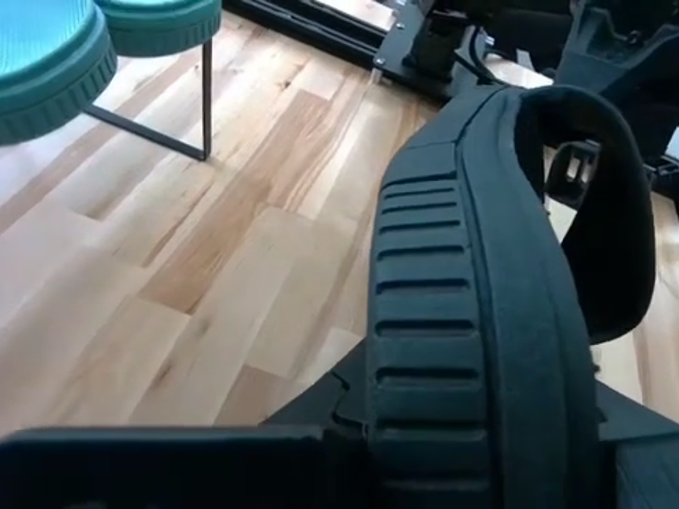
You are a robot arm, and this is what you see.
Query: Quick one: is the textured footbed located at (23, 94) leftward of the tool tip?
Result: yes
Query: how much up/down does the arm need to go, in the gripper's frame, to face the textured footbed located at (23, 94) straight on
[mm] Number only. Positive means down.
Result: -55
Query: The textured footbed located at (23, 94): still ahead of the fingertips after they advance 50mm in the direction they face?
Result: yes
